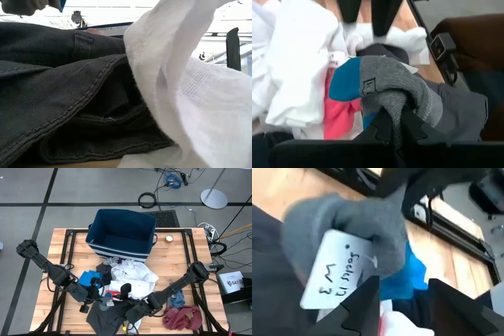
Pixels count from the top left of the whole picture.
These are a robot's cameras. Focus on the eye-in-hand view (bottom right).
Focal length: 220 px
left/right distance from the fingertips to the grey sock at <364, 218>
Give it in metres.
Should be 0.024 m left.
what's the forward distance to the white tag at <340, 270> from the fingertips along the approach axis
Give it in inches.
1.5 in from the fingertips.
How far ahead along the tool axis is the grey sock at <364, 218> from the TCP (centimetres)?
The grey sock at <364, 218> is 5.1 cm ahead.
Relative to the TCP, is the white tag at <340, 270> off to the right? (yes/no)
No.
